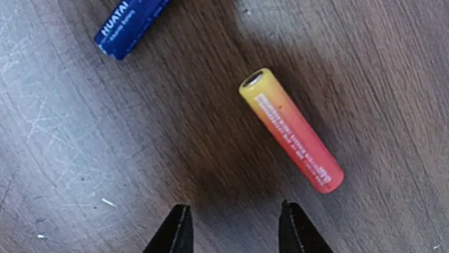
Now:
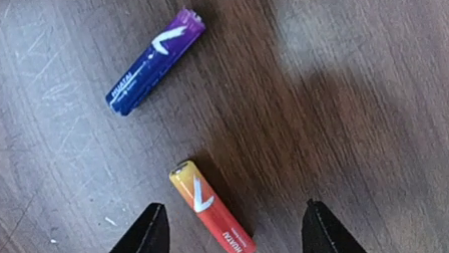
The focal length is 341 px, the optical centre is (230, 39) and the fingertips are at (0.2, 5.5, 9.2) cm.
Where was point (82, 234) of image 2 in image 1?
[75, 223]
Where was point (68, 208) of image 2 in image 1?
[54, 192]
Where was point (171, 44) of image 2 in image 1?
out of view
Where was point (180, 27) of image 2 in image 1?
out of view
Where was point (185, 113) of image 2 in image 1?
[195, 51]
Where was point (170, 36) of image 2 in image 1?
out of view
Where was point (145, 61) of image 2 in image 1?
out of view
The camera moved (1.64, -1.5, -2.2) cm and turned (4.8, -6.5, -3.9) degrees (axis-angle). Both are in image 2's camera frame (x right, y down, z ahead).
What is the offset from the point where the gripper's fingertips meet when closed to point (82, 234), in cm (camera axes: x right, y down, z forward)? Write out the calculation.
Same point in image 1: (75, 223)
Lens distortion: too large to triangulate
Depth by eye ≈ 12.1 cm
Right of the camera ≈ -6.4 cm
Down from the camera ≈ 8.4 cm
Offset = (right, down, depth) - fingertips = (-6.4, 8.4, 12.1) - (0.2, 5.5, 9.2) = (-6.6, 2.9, 2.9) cm
Is that point where the fingertips would close? no
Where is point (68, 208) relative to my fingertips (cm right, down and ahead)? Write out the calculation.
Same point in image 1: (54, 192)
Lens distortion: too large to triangulate
Depth by eye ≈ 12.1 cm
Right of the camera ≈ -6.9 cm
Down from the camera ≈ 7.2 cm
Offset = (right, down, depth) - fingertips = (-6.9, 7.2, 12.1) - (0.2, 5.5, 9.2) = (-7.1, 1.7, 2.9) cm
Is that point where the fingertips would close? no
